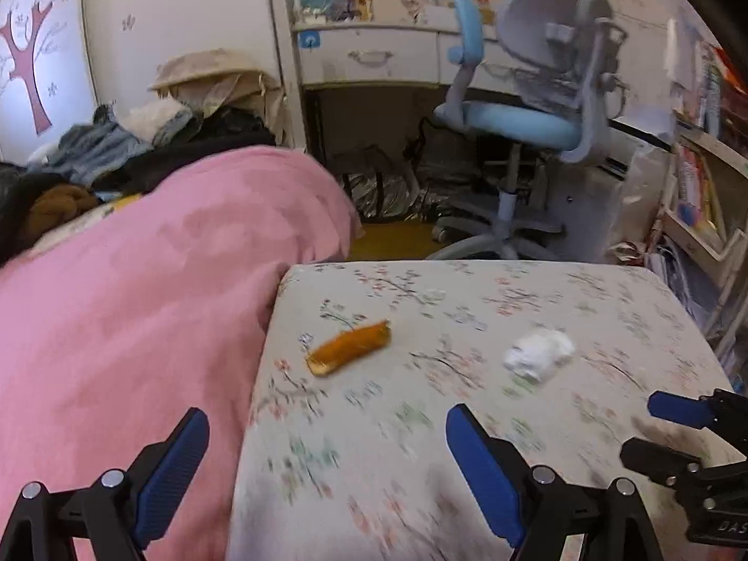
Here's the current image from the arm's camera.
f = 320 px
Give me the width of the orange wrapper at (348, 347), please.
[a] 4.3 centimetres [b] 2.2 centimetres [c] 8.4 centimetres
b
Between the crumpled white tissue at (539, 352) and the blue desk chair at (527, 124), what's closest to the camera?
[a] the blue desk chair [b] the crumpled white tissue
b
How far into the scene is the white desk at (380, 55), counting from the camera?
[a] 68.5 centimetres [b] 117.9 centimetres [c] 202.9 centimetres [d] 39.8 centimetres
a
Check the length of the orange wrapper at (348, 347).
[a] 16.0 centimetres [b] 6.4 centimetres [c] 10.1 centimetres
b
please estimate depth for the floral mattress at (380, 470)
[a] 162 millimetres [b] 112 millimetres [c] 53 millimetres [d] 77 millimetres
a
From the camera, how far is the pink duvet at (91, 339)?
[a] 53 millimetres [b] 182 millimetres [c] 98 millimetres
b
